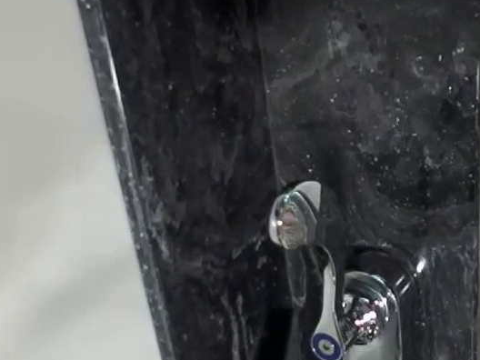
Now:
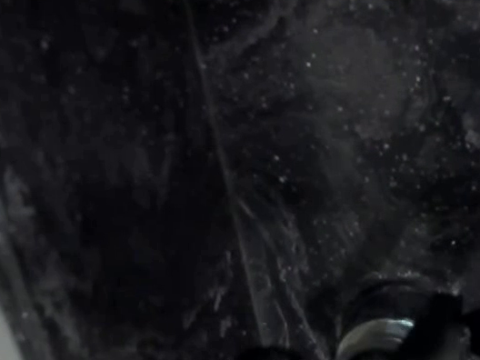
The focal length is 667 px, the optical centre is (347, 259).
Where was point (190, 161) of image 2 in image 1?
[251, 152]
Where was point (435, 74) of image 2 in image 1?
[408, 118]
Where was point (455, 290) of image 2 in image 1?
[414, 260]
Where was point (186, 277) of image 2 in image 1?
[238, 226]
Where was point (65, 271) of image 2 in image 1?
[165, 213]
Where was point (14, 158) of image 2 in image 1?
[147, 150]
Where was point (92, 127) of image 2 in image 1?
[190, 132]
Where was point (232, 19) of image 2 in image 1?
[288, 65]
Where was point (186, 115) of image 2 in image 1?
[252, 123]
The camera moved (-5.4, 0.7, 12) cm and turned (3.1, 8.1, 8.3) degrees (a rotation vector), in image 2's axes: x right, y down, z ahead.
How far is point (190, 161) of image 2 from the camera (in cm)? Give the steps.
Same point in image 1: (251, 152)
Lens distortion: small
With the camera's turn undone = (251, 152) rotated by (-3.1, -8.1, -8.3) degrees = (141, 208)
Shift in x = 141 − 190 = -49 px
Pixels from centre = 141 − 347 = -206 px
Depth = (focal length × move right − pixels from centre × move ahead) ÷ shift = (667 × (-5.4) − (-206) × 12) ÷ (-49) = (-3601.8 − (-2472)) ÷ (-49) = -1129.8 ÷ (-49) = 23.1 cm
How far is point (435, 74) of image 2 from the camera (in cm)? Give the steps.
Same point in image 1: (408, 118)
Lens distortion: small
With the camera's turn undone = (408, 118) rotated by (-3.1, -8.1, -8.3) degrees = (296, 155)
Shift in x = 296 − 435 = -139 px
Pixels from centre = 296 − 347 = -51 px
Depth = (focal length × move right − pixels from centre × move ahead) ÷ shift = (667 × (-5.4) − (-51) × 12) ÷ (-139) = (-3601.8 − (-612)) ÷ (-139) = -2989.8 ÷ (-139) = 21.5 cm
